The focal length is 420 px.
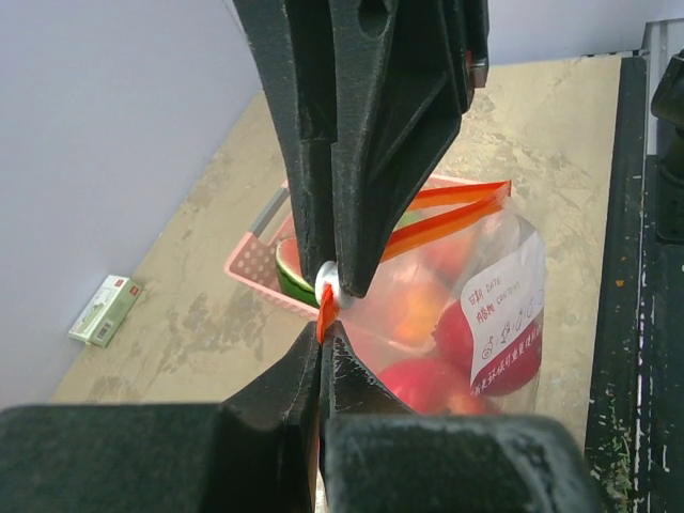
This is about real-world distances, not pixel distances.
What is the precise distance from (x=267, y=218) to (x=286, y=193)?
1.82 inches

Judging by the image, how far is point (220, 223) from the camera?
28.09 inches

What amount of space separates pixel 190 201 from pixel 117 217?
134 millimetres

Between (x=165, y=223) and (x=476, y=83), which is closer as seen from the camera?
(x=476, y=83)

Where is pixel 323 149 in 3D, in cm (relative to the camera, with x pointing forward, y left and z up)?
(12.6, 0.7, 3.4)

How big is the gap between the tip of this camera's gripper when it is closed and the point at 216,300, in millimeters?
504

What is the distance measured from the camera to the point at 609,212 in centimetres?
47.5

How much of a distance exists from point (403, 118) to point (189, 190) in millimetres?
756

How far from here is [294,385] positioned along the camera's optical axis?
92mm

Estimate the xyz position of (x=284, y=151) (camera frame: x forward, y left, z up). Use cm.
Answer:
(13.0, 2.0, 3.4)

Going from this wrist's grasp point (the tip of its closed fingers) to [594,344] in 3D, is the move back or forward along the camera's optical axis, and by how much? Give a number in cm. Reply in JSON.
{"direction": "forward", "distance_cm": 25.6}

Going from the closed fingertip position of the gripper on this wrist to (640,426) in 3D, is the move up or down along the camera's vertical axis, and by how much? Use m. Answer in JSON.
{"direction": "down", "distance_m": 0.119}

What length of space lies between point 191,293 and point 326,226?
56.5cm

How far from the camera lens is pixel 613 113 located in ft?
1.812

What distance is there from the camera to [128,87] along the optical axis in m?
0.687

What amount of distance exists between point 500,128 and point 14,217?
0.704 metres

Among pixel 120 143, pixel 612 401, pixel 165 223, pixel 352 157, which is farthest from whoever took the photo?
pixel 165 223

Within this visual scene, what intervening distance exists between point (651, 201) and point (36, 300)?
0.824m

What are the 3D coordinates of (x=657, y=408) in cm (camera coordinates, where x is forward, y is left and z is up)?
(35.4, -26.8, -12.8)

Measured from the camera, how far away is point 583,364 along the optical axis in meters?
0.397

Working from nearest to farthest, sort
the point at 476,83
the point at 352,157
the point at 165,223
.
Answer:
1. the point at 352,157
2. the point at 476,83
3. the point at 165,223

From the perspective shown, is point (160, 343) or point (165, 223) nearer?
point (160, 343)

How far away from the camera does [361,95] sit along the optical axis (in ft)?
0.367

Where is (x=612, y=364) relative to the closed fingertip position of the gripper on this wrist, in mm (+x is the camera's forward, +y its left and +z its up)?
(240, -259, -74)

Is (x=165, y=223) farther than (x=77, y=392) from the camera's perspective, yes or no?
Yes

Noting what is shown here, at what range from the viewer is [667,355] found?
373 mm

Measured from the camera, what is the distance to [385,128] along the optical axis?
130mm
